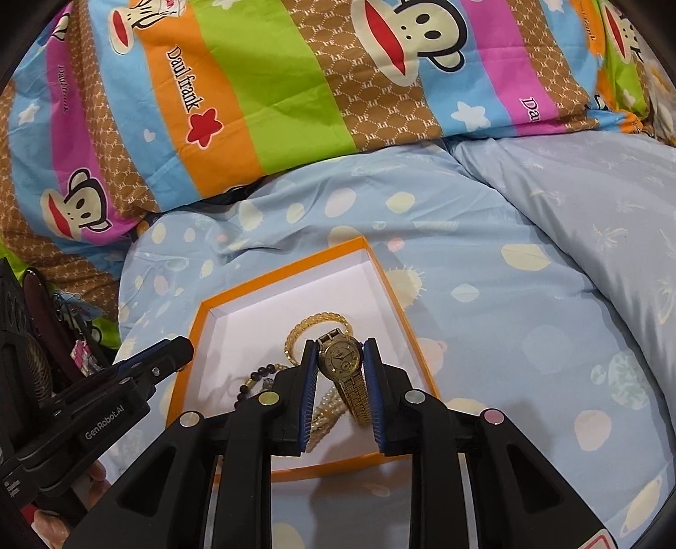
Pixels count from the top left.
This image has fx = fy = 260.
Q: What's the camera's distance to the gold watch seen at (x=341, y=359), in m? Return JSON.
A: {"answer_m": 0.116}
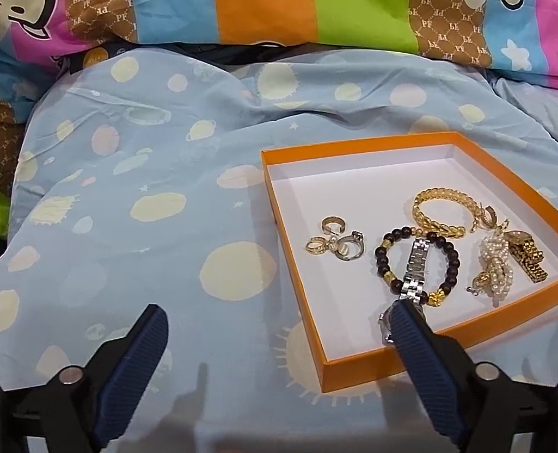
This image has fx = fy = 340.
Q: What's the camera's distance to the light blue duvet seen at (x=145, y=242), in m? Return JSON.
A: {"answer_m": 0.247}
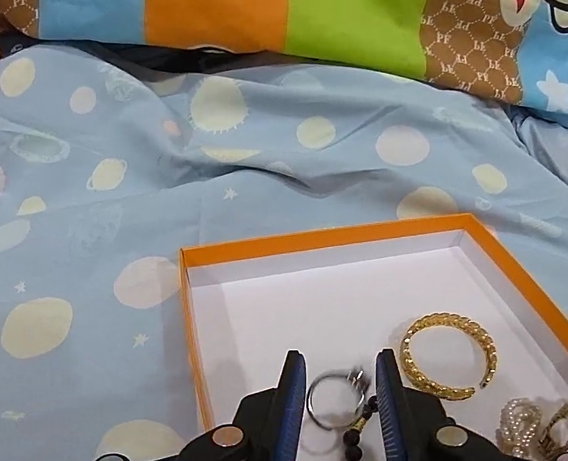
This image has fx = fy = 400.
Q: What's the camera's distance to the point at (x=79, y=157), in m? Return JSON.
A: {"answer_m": 0.345}
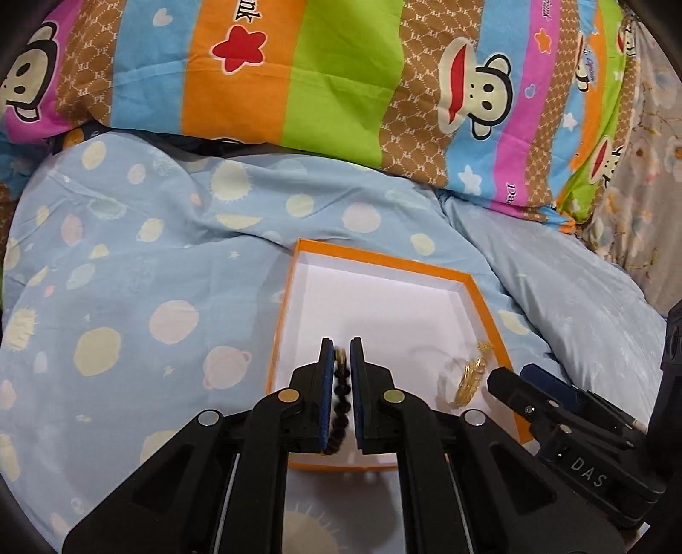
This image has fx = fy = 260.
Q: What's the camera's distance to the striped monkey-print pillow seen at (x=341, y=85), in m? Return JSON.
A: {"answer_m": 0.286}
